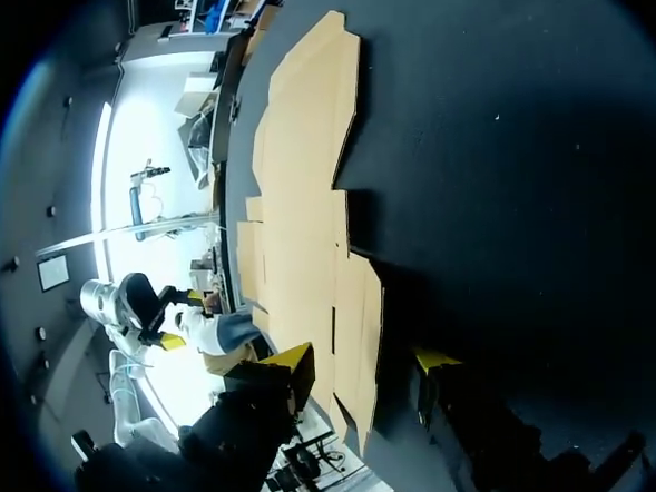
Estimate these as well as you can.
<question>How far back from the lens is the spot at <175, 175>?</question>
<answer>101.0 inches</answer>
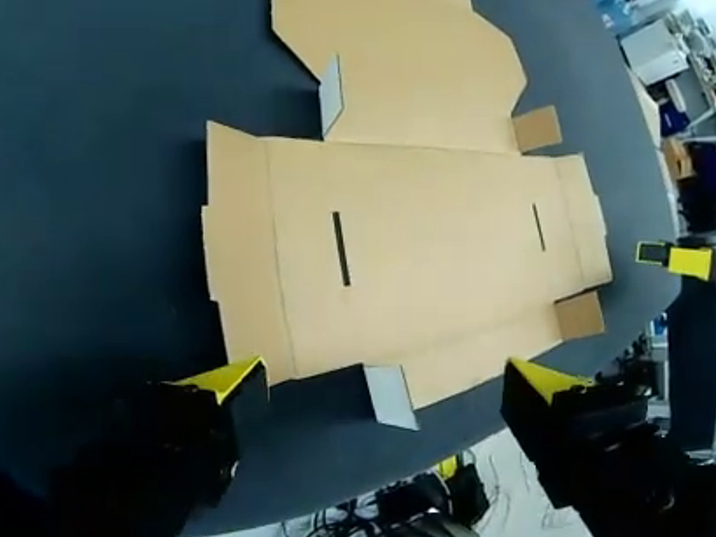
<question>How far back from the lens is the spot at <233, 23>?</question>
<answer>7.9 inches</answer>
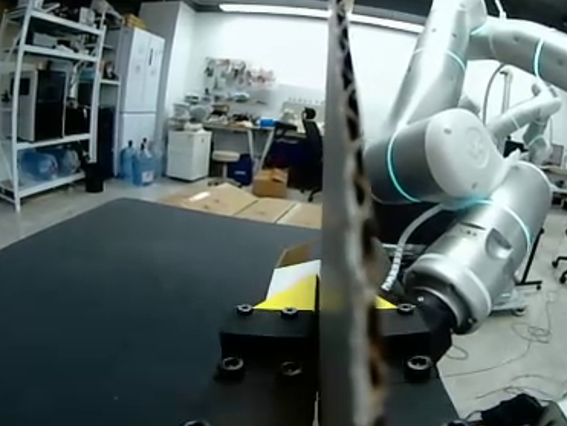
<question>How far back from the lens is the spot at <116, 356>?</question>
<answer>11.6 inches</answer>
